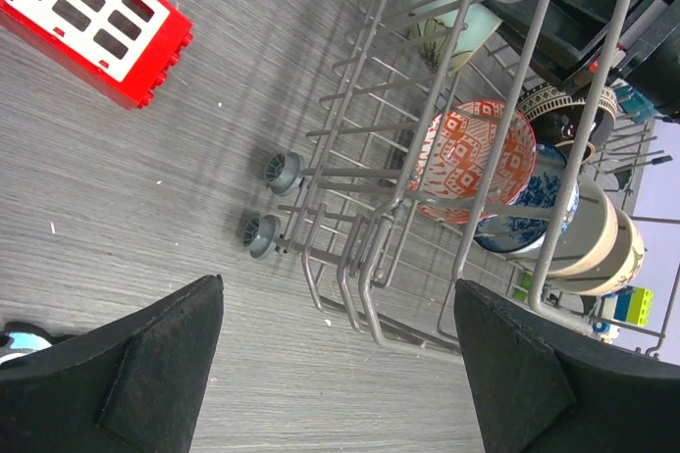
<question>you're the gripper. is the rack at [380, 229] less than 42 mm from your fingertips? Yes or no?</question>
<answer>no</answer>
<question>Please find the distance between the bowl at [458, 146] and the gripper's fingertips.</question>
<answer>307 mm</answer>
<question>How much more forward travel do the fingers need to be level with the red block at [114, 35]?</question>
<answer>158 mm</answer>
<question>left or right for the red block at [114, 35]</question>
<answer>left</answer>
